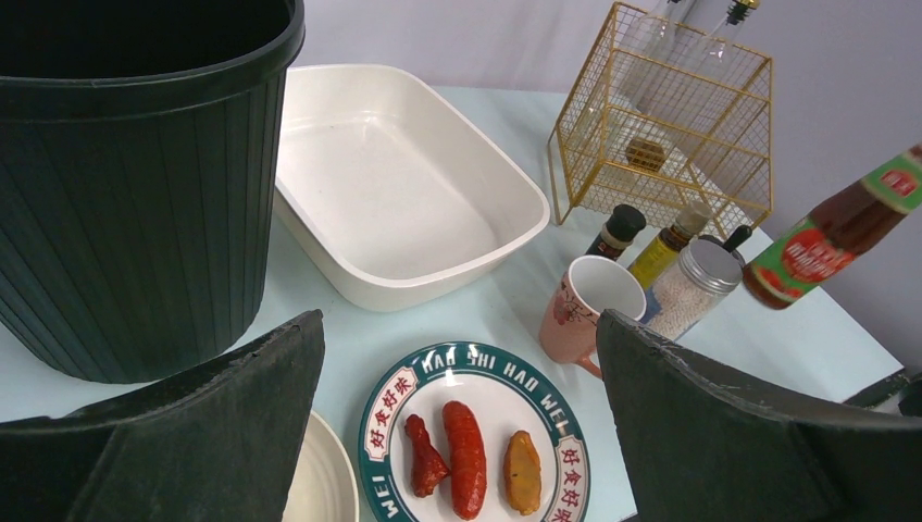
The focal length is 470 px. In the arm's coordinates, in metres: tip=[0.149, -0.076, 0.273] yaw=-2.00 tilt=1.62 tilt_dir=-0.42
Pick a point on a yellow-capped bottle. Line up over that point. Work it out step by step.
Yellow-capped bottle: at (693, 211)
Where the gripper would land: below the picture
Offset right in the picture: about 0.293 m
Offset up in the picture: about 0.289 m
Picture right, in the arm's axes = (cos(yaw), sin(yaw)) = (cos(-2.00), sin(-2.00)) = (-0.416, -0.909)
Picture up, in the arm's axes = (-sin(yaw), cos(yaw)) = (0.909, -0.416)
Move = offset right * picture right + offset up * picture up = 0.293 * (-0.416, -0.909) + 0.289 * (0.909, -0.416) = (0.141, -0.387) m
Target = tip + move = (0.149, -0.076) + (0.141, -0.387) = (0.290, -0.463) m
Length of the move = sqrt(0.141^2 + (-0.387)^2) = 0.412 m
Lined up before moving (within 0.02 m)? 0.412 >= 0.02, so no
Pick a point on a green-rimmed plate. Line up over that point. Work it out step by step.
Green-rimmed plate: at (465, 372)
Where the gripper would land: below the picture
Offset right in the picture: about 0.077 m
Offset up in the picture: about 0.139 m
Picture right, in the arm's axes = (cos(yaw), sin(yaw)) = (cos(-2.00), sin(-2.00)) = (-0.416, -0.909)
Picture up, in the arm's axes = (-sin(yaw), cos(yaw)) = (0.909, -0.416)
Move = offset right * picture right + offset up * picture up = 0.077 * (-0.416, -0.909) + 0.139 * (0.909, -0.416) = (0.094, -0.128) m
Target = tip + move = (0.149, -0.076) + (0.094, -0.128) = (0.243, -0.204) m
Length of the move = sqrt(0.094^2 + (-0.128)^2) = 0.159 m
Lined up before moving (within 0.02 m)? 0.159 >= 0.02, so no
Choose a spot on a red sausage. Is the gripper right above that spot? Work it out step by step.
Red sausage: at (462, 430)
Where the gripper would land: below the picture
Offset right in the picture: about 0.068 m
Offset up in the picture: about 0.074 m
Picture right, in the arm's axes = (cos(yaw), sin(yaw)) = (cos(-2.00), sin(-2.00)) = (-0.416, -0.909)
Picture up, in the arm's axes = (-sin(yaw), cos(yaw)) = (0.909, -0.416)
Move = offset right * picture right + offset up * picture up = 0.068 * (-0.416, -0.909) + 0.074 * (0.909, -0.416) = (0.039, -0.093) m
Target = tip + move = (0.149, -0.076) + (0.039, -0.093) = (0.188, -0.169) m
Length of the move = sqrt(0.039^2 + (-0.093)^2) = 0.101 m
Lined up (within 0.02 m)? 0.101 >= 0.02, so no
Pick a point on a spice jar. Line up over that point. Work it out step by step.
Spice jar: at (702, 277)
Where the gripper would land: below the picture
Offset right in the picture: about 0.272 m
Offset up in the picture: about 0.196 m
Picture right, in the arm's axes = (cos(yaw), sin(yaw)) = (cos(-2.00), sin(-2.00)) = (-0.416, -0.909)
Picture up, in the arm's axes = (-sin(yaw), cos(yaw)) = (0.909, -0.416)
Move = offset right * picture right + offset up * picture up = 0.272 * (-0.416, -0.909) + 0.196 * (0.909, -0.416) = (0.065, -0.329) m
Target = tip + move = (0.149, -0.076) + (0.065, -0.329) = (0.214, -0.405) m
Length of the move = sqrt(0.065^2 + (-0.329)^2) = 0.335 m
Lined up before moving (within 0.02 m)? 0.335 >= 0.02, so no
